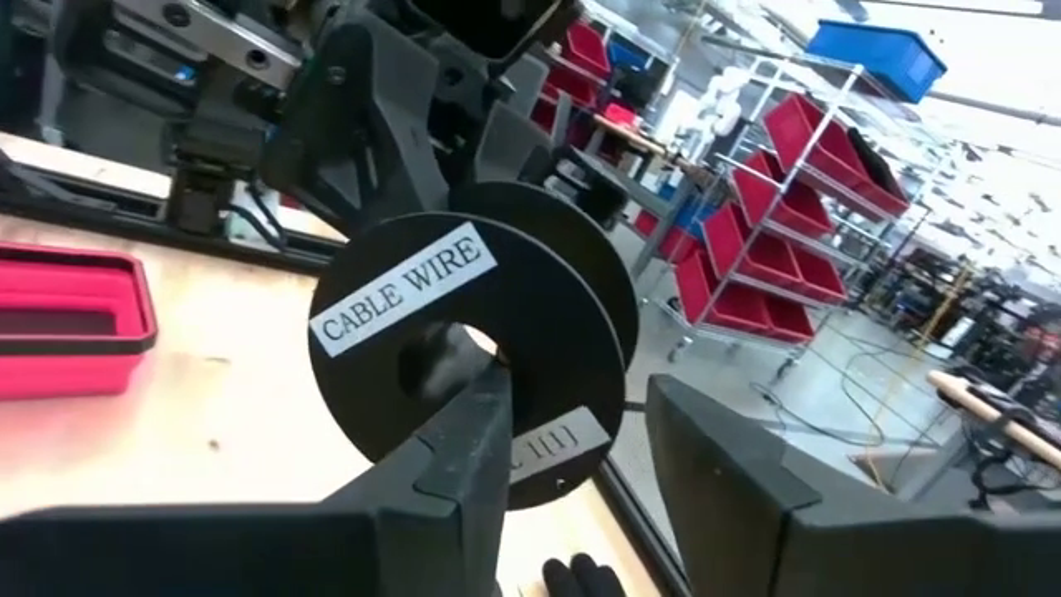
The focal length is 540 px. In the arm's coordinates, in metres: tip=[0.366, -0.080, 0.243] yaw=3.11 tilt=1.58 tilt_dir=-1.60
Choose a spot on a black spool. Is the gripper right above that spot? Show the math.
Black spool: at (473, 347)
Where the gripper would land: (584, 392)
Gap right in the image ≈ -0.023 m
Gap up in the image ≈ 0.016 m
Image right, in the arm's axes = (cos(yaw), sin(yaw)) = (cos(3.11), sin(3.11)) = (-1.000, 0.032)
Image up, in the arm's axes = (-sin(yaw), cos(yaw)) = (-0.032, -1.000)
Move = gap right × image right + gap up × image up = -0.023 × (-1.000, 0.032) + 0.016 × (-0.032, -1.000) = (0.022, -0.017) m
New position = tip + move = (0.366, -0.080) + (0.022, -0.017) = (0.388, -0.097) m
Distance to move = √(0.022² + (-0.017)²) = 0.028 m
Lined up (within 0.02 m)? 0.028 ≥ 0.02, so no
